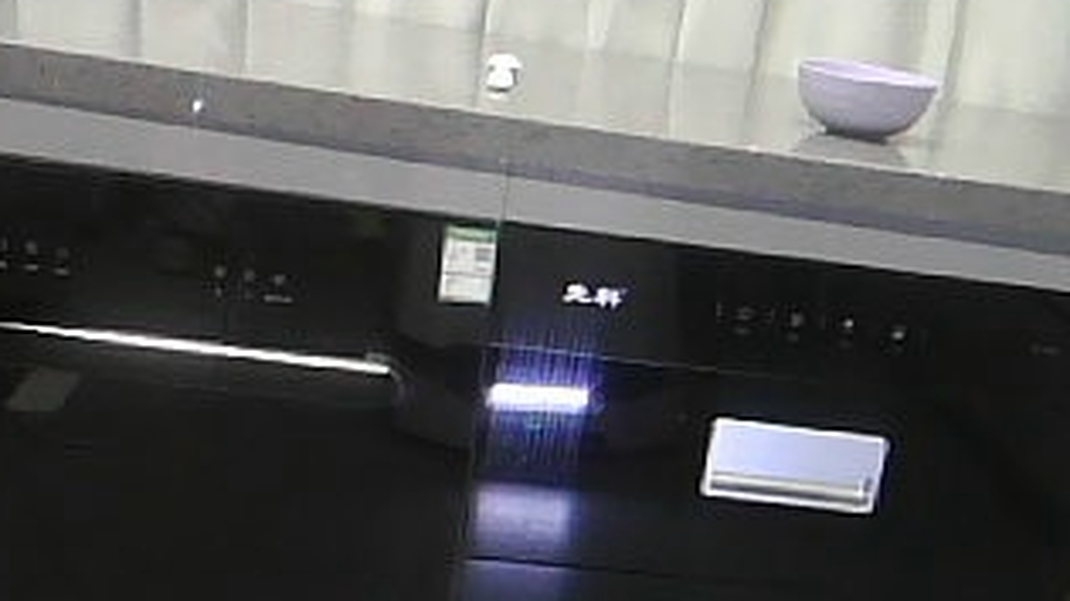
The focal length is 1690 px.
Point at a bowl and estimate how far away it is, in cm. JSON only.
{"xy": [861, 103], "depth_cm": 153.3}
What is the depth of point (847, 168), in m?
1.418
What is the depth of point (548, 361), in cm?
147.3
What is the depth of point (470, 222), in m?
1.421
